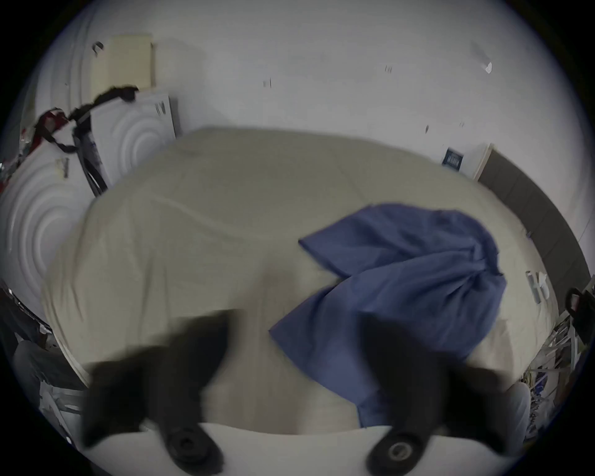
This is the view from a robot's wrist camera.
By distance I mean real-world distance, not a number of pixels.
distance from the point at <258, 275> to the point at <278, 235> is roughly seventy-five millimetres
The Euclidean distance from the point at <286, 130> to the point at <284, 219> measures six hundred sixty-five millimetres.
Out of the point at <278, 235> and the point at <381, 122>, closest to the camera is the point at <278, 235>.
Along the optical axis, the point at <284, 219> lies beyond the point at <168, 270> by eighty-seven millimetres.
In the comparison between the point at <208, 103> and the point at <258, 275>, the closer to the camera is the point at <258, 275>.
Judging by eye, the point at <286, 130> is seven hundred forty-three millimetres from the camera.
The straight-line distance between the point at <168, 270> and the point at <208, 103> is one thousand ninety-nine millimetres.
